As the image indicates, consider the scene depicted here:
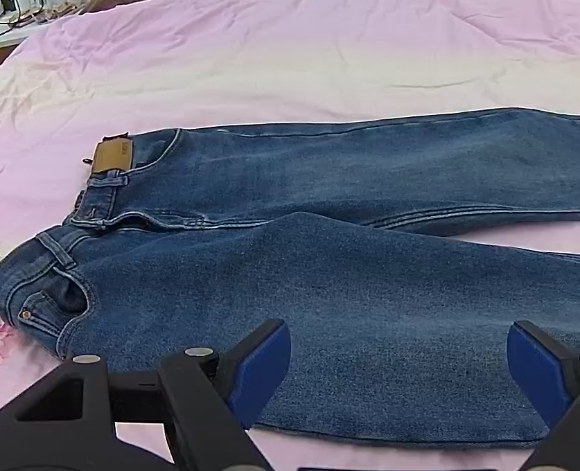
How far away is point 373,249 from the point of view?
1.507 ft

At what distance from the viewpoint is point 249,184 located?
22.15 inches

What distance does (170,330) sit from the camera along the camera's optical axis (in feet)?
1.383

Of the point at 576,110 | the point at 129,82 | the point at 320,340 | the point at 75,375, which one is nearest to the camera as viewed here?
the point at 75,375

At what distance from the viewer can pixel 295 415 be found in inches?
14.09

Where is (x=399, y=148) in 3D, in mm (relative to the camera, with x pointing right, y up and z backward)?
(133, 107, -614)

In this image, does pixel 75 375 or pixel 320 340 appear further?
pixel 320 340

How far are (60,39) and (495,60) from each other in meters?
0.843

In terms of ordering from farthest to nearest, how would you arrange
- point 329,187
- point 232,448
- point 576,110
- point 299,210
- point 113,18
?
point 113,18 → point 576,110 → point 329,187 → point 299,210 → point 232,448

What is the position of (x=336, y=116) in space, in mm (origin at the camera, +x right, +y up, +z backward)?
(60, 161, -677)

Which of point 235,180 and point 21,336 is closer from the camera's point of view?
point 21,336

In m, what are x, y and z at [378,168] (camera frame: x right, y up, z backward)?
(0.101, 0.077, -0.583)

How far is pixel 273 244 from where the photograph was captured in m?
0.467

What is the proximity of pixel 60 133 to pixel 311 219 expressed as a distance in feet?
1.491

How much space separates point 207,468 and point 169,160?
1.790 ft

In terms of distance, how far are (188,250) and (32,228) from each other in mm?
220

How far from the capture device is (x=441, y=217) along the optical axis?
49.8 centimetres

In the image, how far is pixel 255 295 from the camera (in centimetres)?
45.1

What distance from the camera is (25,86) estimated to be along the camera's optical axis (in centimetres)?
82.3

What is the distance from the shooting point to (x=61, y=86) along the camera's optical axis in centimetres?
83.6

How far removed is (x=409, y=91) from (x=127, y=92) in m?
0.447

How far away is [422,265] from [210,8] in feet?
2.506

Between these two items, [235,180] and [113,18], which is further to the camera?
[113,18]
